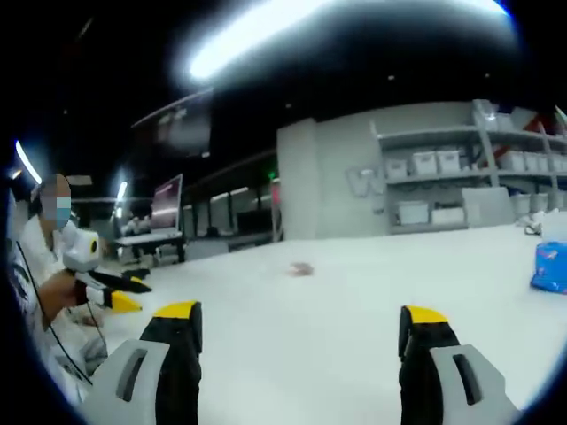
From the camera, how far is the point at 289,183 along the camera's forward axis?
11.074ft

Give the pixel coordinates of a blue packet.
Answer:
(551, 266)

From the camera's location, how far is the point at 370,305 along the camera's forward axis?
0.829ft

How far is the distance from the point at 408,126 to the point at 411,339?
11.914 ft

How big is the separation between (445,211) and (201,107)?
2916 mm

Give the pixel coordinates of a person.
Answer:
(40, 257)

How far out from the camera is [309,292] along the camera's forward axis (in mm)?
347

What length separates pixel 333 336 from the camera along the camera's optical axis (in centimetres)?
18.9

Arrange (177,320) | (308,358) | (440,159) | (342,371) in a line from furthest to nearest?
(440,159) > (308,358) > (342,371) > (177,320)

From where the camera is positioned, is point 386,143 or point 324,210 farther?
point 324,210

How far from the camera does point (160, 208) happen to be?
2.432 feet

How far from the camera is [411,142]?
2213 mm

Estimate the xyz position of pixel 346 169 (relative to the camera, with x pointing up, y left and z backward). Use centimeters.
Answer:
(87.2, -91.4, -316.1)

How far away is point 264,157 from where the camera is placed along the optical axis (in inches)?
150.02

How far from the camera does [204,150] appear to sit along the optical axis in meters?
0.652

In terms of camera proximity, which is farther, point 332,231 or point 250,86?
point 332,231

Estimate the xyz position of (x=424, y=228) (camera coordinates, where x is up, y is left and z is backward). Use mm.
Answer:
(-135, -1755, -2110)

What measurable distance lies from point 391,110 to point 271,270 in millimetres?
3574

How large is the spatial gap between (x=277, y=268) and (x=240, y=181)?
12.487ft
